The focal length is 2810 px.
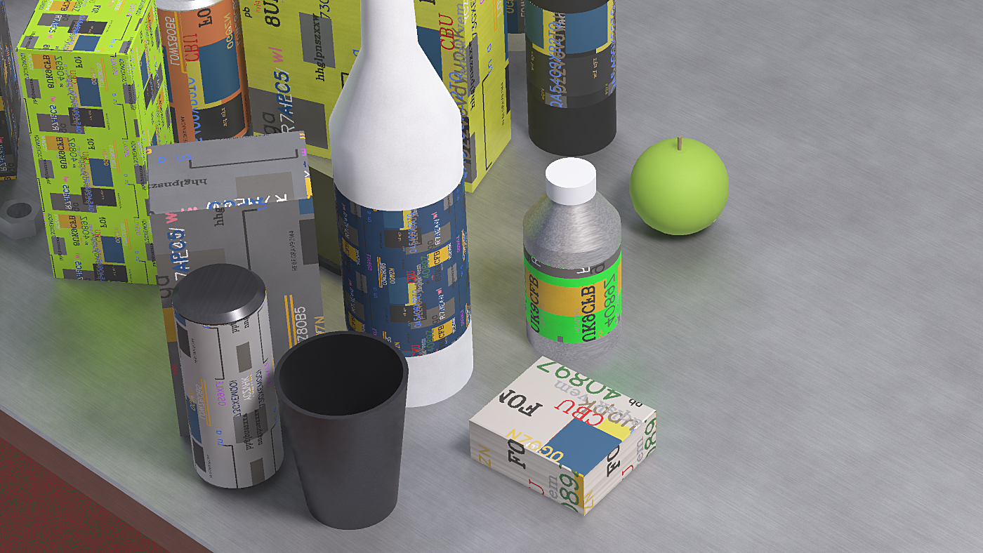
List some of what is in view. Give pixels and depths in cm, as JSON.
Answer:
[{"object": "bottle", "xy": [572, 266], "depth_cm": 167.9}, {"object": "cup", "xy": [348, 446], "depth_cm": 156.6}]

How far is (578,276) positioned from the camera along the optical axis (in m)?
1.684

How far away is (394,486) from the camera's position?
1616mm

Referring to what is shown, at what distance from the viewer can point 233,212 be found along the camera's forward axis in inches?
62.38

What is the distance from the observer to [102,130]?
1.724 m

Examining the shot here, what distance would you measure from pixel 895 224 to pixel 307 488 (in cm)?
45.1

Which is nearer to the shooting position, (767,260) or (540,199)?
(540,199)

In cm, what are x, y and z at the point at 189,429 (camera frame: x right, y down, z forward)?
(-17.6, 8.9, 163.7)

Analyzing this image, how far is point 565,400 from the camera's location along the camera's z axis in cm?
165.1

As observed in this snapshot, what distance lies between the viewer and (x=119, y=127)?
1.721 meters

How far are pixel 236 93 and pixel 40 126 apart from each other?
195mm

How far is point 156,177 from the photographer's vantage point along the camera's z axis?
1603mm

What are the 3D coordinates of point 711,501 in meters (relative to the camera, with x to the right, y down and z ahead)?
(0.127, 0.130, 1.626)

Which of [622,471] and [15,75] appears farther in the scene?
[15,75]

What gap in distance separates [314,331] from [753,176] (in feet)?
1.207

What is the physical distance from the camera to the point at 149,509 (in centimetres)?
164.0

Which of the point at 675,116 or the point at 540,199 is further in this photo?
the point at 675,116

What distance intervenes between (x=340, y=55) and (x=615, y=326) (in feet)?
0.887
